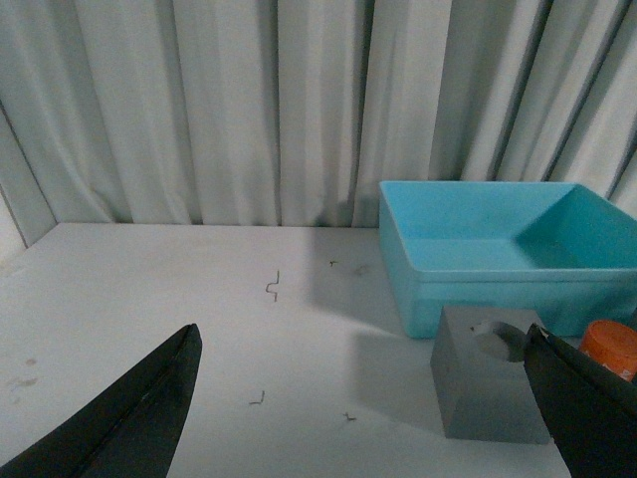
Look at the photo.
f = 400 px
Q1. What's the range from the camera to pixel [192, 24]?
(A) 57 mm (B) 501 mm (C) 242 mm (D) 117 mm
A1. B

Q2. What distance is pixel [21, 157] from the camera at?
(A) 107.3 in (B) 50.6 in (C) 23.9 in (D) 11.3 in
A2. C

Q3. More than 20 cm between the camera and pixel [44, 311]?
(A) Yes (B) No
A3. A

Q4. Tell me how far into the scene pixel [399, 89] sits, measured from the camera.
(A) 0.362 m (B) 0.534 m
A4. B

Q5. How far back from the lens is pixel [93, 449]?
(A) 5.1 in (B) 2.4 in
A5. B

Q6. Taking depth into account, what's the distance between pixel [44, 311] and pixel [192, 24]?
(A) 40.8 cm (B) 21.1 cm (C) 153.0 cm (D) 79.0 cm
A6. A

